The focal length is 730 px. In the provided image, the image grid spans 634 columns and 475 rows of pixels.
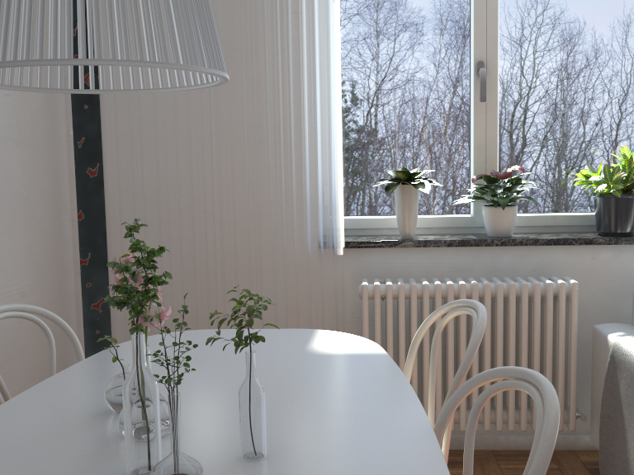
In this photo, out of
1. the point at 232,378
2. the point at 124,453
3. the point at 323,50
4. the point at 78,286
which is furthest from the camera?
the point at 78,286

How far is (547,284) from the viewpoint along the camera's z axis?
2934mm

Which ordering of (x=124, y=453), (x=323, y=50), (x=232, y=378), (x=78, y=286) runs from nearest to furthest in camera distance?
(x=124, y=453) → (x=232, y=378) → (x=323, y=50) → (x=78, y=286)

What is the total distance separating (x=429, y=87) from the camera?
335cm

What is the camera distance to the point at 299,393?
5.26 feet

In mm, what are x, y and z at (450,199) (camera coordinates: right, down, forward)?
(618, -178, 3393)

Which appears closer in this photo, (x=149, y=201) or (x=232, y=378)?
(x=232, y=378)

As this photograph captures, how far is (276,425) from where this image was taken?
1413 millimetres

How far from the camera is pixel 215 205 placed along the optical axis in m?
3.14

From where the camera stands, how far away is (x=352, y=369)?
5.83ft

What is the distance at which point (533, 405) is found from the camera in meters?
2.99

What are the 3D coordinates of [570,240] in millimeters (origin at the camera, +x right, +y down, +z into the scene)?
(1069, 12, 3096)

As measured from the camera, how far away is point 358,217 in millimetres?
3395

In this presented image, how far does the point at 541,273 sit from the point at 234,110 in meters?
1.48

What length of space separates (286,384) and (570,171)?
7.15 ft

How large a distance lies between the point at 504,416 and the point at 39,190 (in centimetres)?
211

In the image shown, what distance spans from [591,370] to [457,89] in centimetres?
138

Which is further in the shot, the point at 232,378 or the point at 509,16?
the point at 509,16

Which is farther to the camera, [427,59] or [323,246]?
[427,59]

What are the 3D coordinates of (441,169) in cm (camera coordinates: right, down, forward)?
(57, -31, 338)

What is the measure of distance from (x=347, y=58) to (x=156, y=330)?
1.50 metres

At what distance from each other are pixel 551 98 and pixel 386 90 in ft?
2.45

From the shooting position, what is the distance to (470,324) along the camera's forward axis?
3.01m
